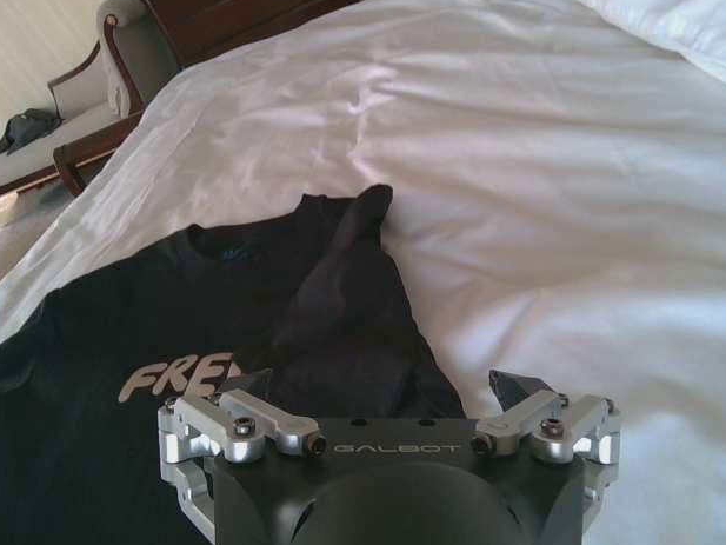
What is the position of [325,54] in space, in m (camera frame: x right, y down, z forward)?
(-0.080, -0.465, 0.981)

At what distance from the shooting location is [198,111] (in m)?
1.033

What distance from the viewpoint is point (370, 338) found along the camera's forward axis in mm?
338

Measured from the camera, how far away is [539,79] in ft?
1.816

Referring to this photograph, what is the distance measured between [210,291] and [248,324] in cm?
8.3

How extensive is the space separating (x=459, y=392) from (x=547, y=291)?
0.097 metres

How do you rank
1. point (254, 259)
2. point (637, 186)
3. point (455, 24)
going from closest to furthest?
point (637, 186)
point (254, 259)
point (455, 24)

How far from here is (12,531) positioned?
35.3cm

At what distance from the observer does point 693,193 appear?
0.345m

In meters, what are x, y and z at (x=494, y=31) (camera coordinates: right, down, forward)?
(0.209, -0.383, 0.727)

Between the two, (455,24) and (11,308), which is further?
(455,24)

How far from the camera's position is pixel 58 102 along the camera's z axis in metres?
3.351

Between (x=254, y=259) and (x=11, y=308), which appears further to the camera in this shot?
(x=11, y=308)

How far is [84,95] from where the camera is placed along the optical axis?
3.299 meters

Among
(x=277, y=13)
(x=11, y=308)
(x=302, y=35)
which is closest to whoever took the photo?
(x=11, y=308)

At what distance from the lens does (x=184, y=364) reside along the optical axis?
0.437 meters

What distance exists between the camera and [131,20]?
100.14 inches

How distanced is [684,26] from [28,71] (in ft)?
13.617

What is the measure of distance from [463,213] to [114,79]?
2.946 metres

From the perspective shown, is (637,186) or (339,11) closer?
(637,186)

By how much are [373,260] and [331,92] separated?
515mm

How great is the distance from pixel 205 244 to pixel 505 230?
0.349 metres

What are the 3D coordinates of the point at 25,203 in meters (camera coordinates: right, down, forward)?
(-2.687, -0.552, 3.614)
